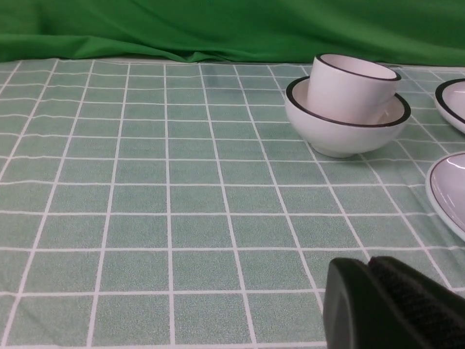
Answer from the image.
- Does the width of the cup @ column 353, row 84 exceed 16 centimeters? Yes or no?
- no
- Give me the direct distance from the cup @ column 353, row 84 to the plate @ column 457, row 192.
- about 12.5 centimeters
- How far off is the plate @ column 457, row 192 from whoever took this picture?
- about 37.1 centimeters
